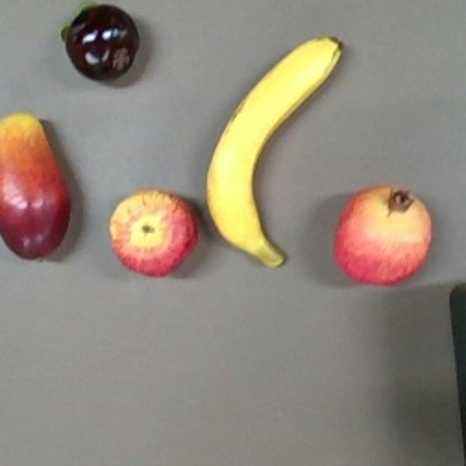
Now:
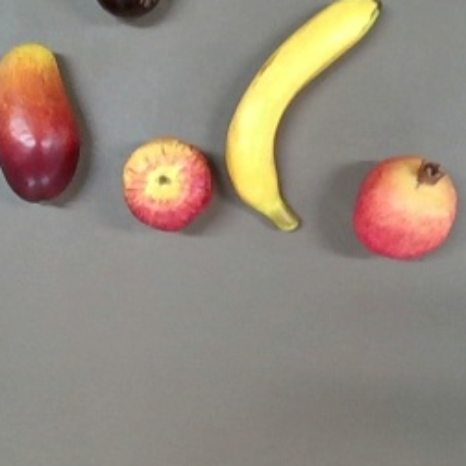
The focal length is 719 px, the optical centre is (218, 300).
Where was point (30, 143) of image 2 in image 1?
[22, 205]
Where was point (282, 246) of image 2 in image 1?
[269, 282]
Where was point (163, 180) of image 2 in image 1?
[147, 229]
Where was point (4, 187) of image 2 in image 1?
[3, 248]
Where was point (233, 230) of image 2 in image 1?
[221, 270]
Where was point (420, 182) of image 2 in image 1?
[391, 210]
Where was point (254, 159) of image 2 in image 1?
[234, 202]
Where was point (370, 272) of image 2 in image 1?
[359, 300]
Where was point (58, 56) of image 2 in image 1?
[44, 122]
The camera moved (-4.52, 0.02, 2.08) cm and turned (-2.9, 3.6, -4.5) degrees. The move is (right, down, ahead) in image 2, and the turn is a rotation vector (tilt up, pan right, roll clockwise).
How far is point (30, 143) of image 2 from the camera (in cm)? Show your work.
Match in image 1: (22, 205)
Lens distortion: small
Corrected for the turn = (22, 205) rotated by (2.9, -3.6, 4.5) degrees = (-20, 148)
Disparity in x = -20 - 30 = -50 px
Pixels from centre = -20 - 218 = -238 px
Depth = (focal length * move right - pixels from centre * move ahead) / disparity = (719 * (-4.52) - (-238) * 2.08) / (-50) = (-3249.88 - (-495.04)) / (-50) = -2754.84 / (-50) = 55.1 cm
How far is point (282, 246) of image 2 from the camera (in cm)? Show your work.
Match in image 1: (269, 282)
Lens distortion: small
Corrected for the turn = (269, 282) rotated by (2.9, -3.6, 4.5) degrees = (227, 248)
Disparity in x = 227 - 282 = -55 px
Pixels from centre = 227 - 218 = 9 px
Depth = (focal length * move right - pixels from centre * move ahead) / disparity = (719 * (-4.52) - 9 * 2.08) / (-55) = (-3249.88 - 18.72) / (-55) = -3268.6 / (-55) = 59.4 cm
